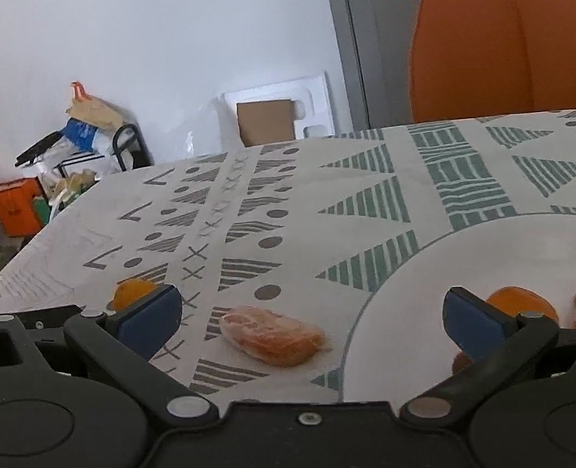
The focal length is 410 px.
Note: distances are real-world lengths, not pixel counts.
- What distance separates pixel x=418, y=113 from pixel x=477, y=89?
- 0.123 meters
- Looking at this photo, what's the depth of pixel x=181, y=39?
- 1.602 meters
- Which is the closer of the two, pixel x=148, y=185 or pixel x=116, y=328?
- pixel x=116, y=328
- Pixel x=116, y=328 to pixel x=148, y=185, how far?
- 0.443 meters
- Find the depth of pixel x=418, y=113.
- 0.606 meters
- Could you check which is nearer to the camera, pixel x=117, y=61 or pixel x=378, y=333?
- pixel x=378, y=333
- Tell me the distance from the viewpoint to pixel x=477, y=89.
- 0.608 meters
